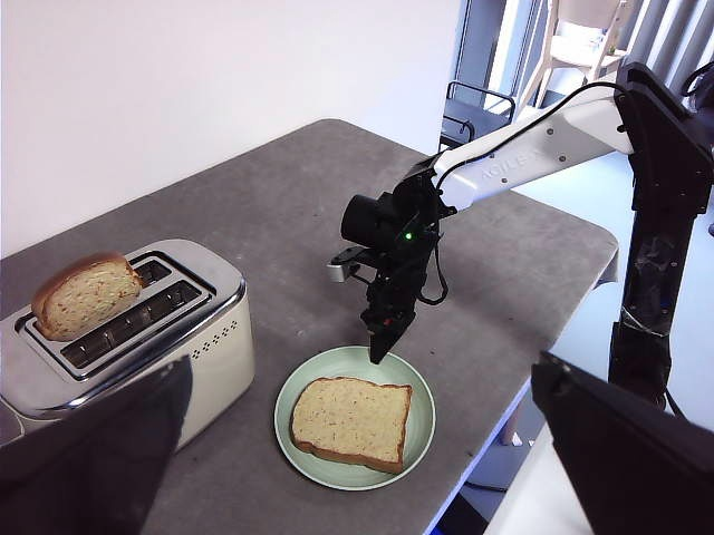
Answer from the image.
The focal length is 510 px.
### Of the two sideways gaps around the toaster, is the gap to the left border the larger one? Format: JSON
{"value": "no"}

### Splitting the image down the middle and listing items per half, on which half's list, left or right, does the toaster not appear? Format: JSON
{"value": "right"}

